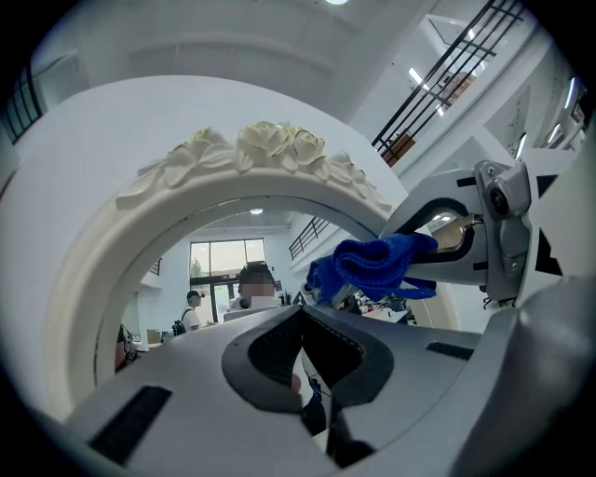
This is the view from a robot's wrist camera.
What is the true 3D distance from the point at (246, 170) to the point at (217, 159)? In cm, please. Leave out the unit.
2.7

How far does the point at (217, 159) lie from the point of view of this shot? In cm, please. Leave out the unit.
10.3

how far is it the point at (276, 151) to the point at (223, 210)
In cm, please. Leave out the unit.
8.3

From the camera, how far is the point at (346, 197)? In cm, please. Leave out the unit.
16.6

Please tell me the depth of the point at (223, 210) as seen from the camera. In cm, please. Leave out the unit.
14.0

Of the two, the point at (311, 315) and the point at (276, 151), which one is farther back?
point at (276, 151)

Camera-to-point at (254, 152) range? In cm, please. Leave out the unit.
12.0

